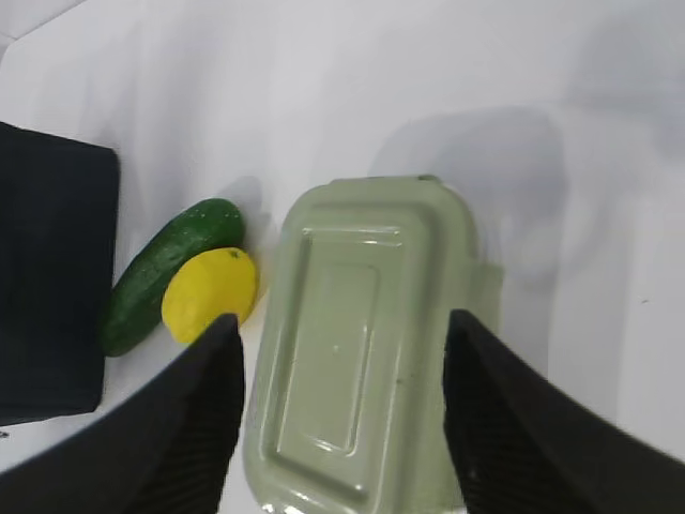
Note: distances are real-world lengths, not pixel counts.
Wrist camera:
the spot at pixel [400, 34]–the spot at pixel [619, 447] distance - 274 mm
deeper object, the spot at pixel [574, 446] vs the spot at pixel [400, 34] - the spot at pixel [400, 34]
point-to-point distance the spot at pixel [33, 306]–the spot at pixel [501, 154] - 364 mm
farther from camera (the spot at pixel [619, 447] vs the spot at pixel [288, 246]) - the spot at pixel [288, 246]
